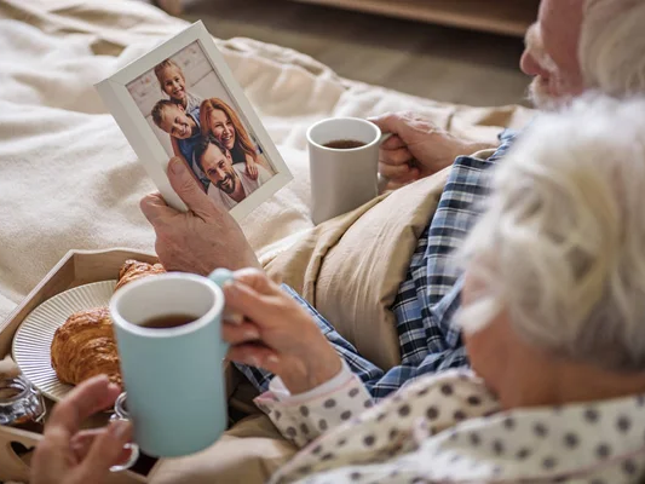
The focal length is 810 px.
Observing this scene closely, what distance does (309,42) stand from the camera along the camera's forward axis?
2.73m

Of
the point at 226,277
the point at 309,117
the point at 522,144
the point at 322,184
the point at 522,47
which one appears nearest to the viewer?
the point at 522,144

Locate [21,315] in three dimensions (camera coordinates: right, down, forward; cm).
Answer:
(-41, 10, 112)

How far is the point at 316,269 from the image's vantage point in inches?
47.2

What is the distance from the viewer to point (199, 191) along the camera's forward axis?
1113mm

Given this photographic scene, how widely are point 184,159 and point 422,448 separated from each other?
58 centimetres

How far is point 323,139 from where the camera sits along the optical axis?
1.40m

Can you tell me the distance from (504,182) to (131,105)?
1.93ft

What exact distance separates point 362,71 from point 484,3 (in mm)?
506

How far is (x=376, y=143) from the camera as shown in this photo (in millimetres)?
1344

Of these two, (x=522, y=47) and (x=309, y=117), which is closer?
(x=309, y=117)

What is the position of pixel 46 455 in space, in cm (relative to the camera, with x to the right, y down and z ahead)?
(-26, 20, 76)

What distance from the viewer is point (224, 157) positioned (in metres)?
1.19

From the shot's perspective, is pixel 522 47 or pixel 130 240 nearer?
pixel 130 240

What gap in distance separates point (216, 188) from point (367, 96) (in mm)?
804

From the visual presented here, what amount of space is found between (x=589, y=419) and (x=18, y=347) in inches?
29.2

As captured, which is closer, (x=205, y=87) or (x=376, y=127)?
(x=205, y=87)

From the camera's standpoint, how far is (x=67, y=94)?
1.78m

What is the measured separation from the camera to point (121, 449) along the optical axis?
77cm

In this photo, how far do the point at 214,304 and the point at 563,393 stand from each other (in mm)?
313

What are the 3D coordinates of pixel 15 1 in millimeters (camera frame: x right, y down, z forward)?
(-777, -607, 2060)

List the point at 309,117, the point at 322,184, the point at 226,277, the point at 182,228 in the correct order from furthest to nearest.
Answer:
the point at 309,117 > the point at 322,184 > the point at 182,228 > the point at 226,277

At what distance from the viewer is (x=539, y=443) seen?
2.17 ft
